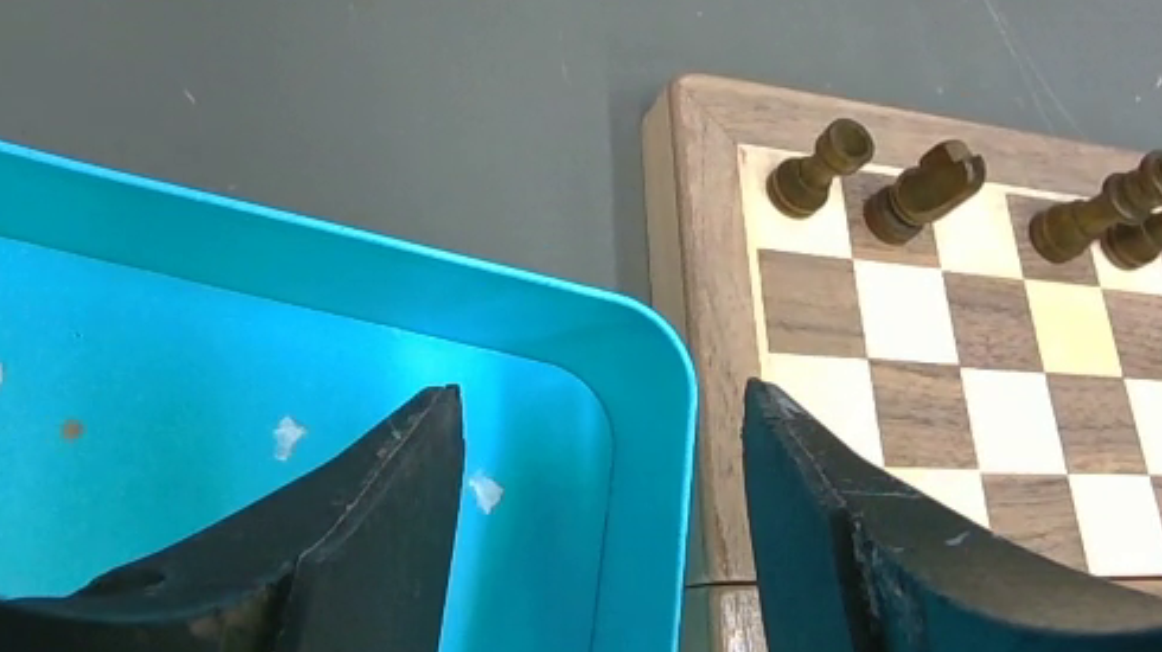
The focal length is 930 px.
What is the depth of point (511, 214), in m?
0.26
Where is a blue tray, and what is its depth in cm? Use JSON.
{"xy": [84, 359], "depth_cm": 21.2}
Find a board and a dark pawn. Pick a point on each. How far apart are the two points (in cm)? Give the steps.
Board: pixel (1051, 399), depth ≈ 26.8 cm
Dark pawn: pixel (800, 181), depth ≈ 25.5 cm
Difference across the image ≈ 9.8 cm
Depth difference = 26.8 - 25.5 = 1.3 cm
Straight-line distance = √(difference across the image² + depth difference²) = √(9.8² + 1.3²) = 9.9 cm
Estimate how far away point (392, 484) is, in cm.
10.1
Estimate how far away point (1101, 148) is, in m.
0.32
